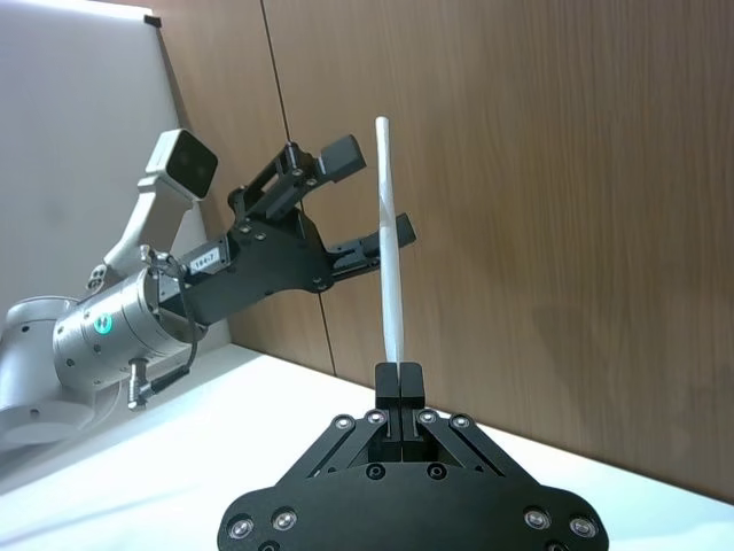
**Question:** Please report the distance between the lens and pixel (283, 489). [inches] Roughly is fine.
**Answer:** around 4 in

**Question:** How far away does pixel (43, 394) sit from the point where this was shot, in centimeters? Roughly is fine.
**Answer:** around 28 cm

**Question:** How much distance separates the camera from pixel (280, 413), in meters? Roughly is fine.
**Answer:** around 0.66 m

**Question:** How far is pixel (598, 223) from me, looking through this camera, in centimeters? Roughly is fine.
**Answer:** around 39 cm

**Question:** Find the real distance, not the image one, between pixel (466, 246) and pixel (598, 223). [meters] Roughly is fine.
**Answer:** around 0.14 m

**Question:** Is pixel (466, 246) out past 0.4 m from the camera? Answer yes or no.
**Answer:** yes

